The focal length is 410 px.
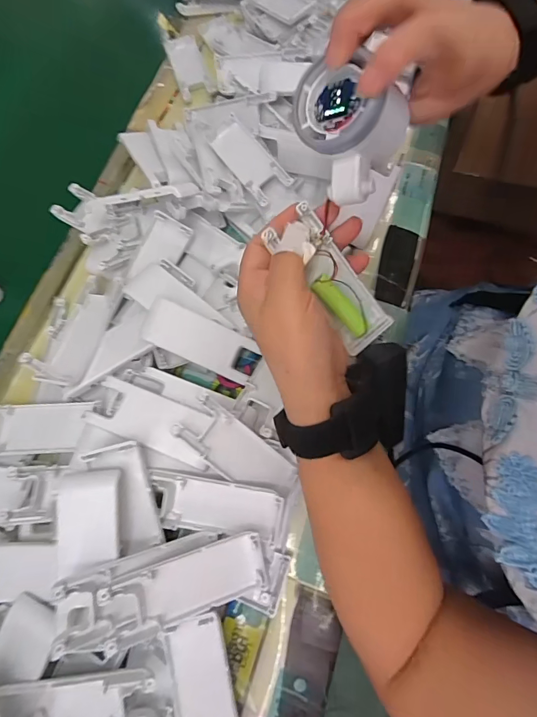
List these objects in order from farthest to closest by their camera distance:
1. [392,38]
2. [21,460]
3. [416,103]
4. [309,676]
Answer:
[21,460]
[309,676]
[416,103]
[392,38]

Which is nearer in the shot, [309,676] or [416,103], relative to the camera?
[416,103]

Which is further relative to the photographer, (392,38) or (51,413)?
(51,413)

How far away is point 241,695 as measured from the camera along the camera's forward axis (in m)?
0.31

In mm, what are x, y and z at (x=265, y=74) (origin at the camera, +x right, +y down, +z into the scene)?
(-3, -304, 397)

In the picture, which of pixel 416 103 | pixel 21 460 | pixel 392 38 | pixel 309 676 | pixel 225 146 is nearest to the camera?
pixel 392 38

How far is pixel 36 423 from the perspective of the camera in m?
0.34

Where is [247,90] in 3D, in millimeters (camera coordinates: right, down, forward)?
(-21, -281, 393)

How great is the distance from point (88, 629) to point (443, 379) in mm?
376

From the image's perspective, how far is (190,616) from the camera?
0.30 m

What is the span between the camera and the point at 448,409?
0.43 m

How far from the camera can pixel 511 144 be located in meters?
0.44

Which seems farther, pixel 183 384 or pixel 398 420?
pixel 183 384

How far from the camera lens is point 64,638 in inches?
10.43

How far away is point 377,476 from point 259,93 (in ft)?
1.26

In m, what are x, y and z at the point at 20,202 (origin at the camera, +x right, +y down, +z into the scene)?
(-0.344, -0.221, 0.549)

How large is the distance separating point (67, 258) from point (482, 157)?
0.49 meters

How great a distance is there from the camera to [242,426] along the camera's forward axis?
32.6cm

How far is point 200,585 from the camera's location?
30.1 centimetres

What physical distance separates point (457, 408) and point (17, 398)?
1.357 ft

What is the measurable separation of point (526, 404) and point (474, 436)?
170 mm

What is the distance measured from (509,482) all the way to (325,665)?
0.19 metres

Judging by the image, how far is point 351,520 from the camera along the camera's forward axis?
0.889 ft
